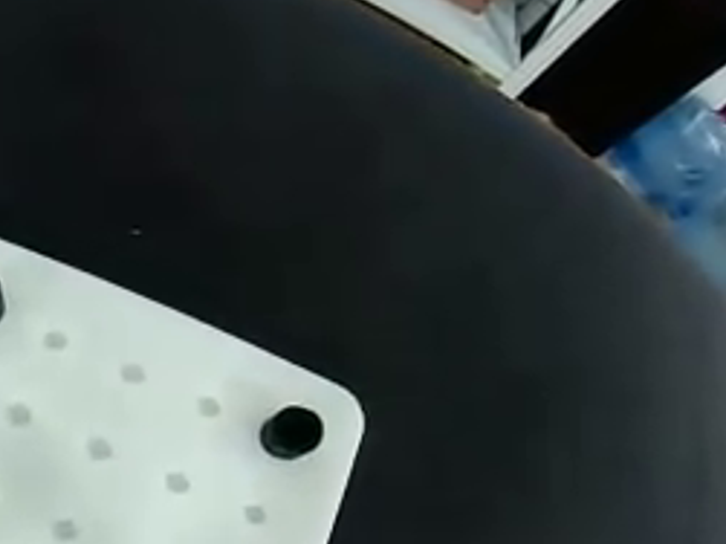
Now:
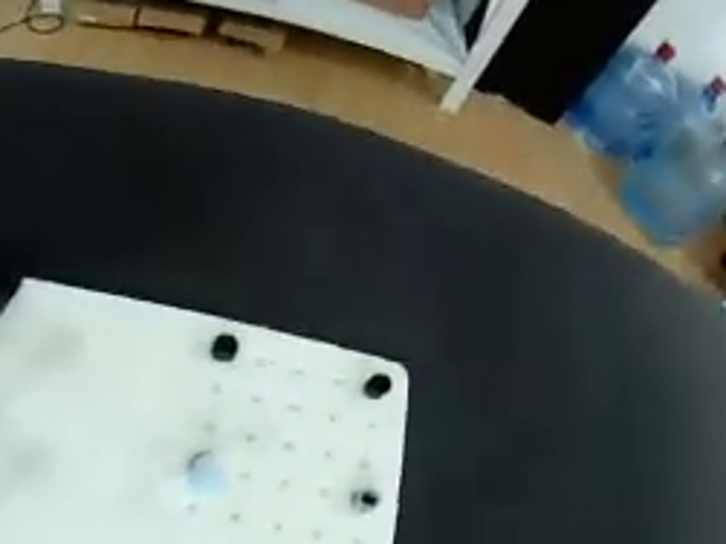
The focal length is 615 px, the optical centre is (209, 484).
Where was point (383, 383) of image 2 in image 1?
[304, 428]
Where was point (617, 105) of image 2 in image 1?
[666, 155]
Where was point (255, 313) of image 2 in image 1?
[82, 243]
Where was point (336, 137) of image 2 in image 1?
[330, 10]
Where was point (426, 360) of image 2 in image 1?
[404, 394]
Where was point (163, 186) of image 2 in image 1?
[6, 22]
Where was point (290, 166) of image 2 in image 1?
[237, 26]
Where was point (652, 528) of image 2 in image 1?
out of view
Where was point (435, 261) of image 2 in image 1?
[455, 224]
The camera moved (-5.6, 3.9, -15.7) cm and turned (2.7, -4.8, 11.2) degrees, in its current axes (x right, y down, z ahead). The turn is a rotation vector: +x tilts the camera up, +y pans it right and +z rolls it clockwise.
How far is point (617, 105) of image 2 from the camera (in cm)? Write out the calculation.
In image 1: (666, 155)
Lens distortion: too large to triangulate
Depth ≈ 122.7 cm
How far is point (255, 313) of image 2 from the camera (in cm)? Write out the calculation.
In image 1: (82, 243)
Lens distortion: too large to triangulate
Depth ≈ 31.2 cm
